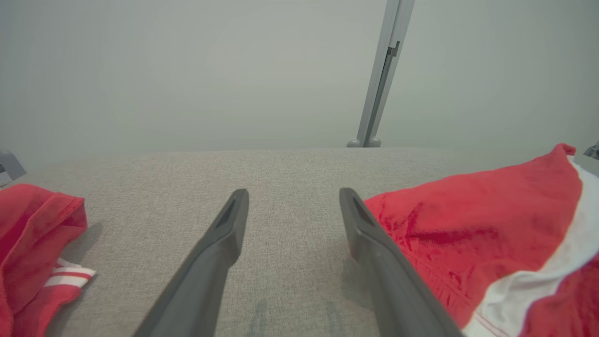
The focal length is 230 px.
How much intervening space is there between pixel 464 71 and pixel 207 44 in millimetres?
681

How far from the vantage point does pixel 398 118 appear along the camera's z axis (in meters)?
0.693

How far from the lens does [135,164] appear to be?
12.27 inches

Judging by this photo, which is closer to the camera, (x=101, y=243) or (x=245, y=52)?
(x=101, y=243)

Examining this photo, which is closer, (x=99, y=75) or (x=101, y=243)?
(x=101, y=243)

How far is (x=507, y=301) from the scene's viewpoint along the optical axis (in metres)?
0.121

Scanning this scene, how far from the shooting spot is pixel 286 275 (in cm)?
17.9

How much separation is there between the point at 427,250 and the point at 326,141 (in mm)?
573

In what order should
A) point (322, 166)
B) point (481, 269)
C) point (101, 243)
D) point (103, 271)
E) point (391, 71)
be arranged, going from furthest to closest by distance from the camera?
point (391, 71)
point (322, 166)
point (101, 243)
point (103, 271)
point (481, 269)

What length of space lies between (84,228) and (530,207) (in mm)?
353

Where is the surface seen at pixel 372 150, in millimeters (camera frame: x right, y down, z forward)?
(124, -48, 397)

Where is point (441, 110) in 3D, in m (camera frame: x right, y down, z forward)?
(0.428, -0.207, 0.692)

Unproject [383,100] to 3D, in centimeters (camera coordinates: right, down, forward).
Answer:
(23.6, -22.3, 65.2)

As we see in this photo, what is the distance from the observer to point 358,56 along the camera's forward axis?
56.3 centimetres

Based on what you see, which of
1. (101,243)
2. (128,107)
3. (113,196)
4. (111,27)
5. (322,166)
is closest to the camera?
(101,243)

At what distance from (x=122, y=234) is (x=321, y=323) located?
189mm

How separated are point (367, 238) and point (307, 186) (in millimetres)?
201

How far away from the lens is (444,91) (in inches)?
25.93

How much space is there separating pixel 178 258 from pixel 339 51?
1.828 ft

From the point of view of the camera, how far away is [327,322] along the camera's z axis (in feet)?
0.504

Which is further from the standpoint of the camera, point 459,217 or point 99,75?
point 99,75

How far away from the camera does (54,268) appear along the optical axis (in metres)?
0.161

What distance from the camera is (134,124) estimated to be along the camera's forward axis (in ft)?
1.860
